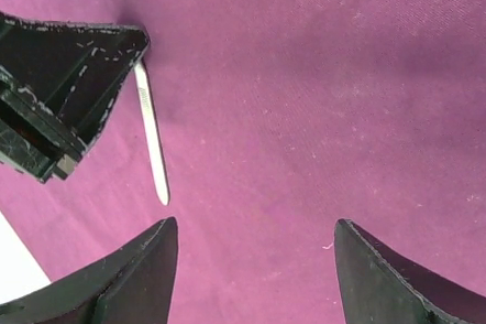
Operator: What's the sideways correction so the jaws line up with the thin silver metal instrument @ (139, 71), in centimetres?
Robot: The horizontal offset in the image from the tool tip to the thin silver metal instrument @ (139, 71) is 7.2 centimetres left.
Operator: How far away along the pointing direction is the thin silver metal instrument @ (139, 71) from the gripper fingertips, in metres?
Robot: Moving straight along its axis, the tool tip reaches the level of the thin silver metal instrument @ (139, 71) after 0.135 metres.
